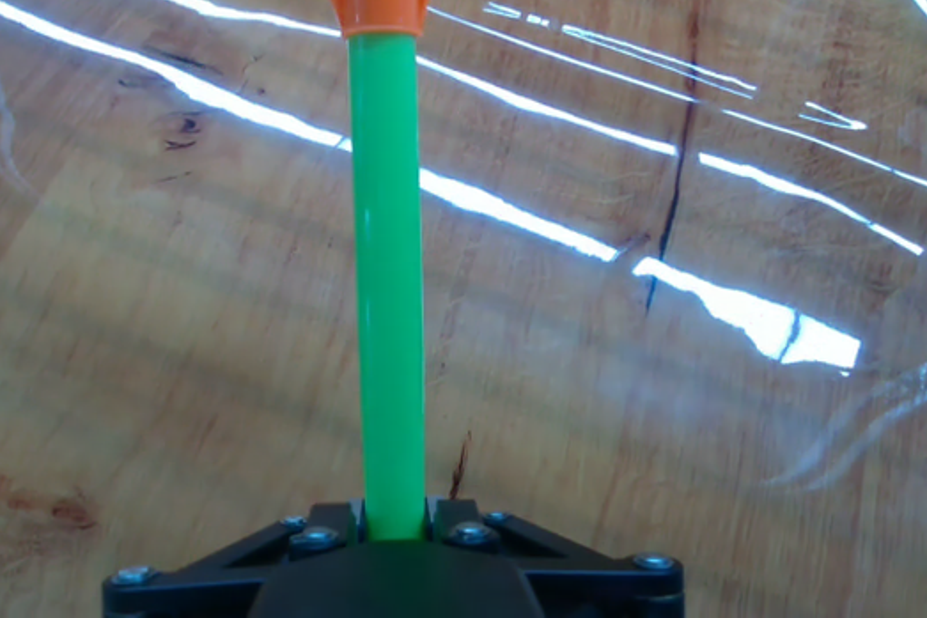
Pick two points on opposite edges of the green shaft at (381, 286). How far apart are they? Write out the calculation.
True size ≈ 1.1 cm
Edges: (358, 287), (420, 286)
Apparent size = sqrt((420 - 358)^2 + (287 - 286)^2) = 62 px
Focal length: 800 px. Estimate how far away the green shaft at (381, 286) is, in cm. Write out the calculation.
Depth = focal length * true size / apparent size = 800 * 1.1 / 62 = 14.2 cm
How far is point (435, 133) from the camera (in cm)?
39.1
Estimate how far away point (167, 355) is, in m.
0.336
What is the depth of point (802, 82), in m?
0.419
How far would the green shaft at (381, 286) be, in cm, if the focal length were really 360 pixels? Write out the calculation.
Depth = focal length * true size / apparent size = 360 * 1.1 / 62 = 6.4 cm
